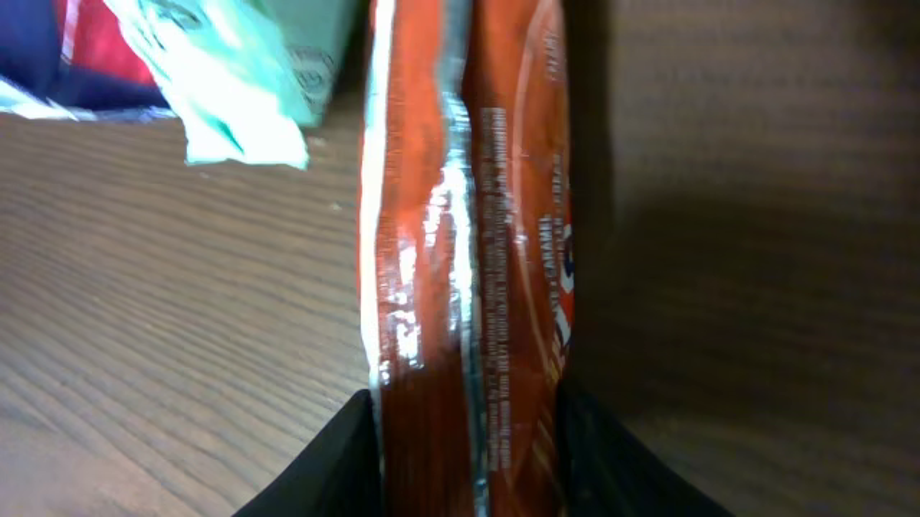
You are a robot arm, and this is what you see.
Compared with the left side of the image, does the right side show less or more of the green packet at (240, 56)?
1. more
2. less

2. less

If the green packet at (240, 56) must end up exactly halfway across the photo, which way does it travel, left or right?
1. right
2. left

1. right

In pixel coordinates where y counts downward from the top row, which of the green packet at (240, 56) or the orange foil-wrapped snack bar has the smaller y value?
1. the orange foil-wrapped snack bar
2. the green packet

2. the green packet

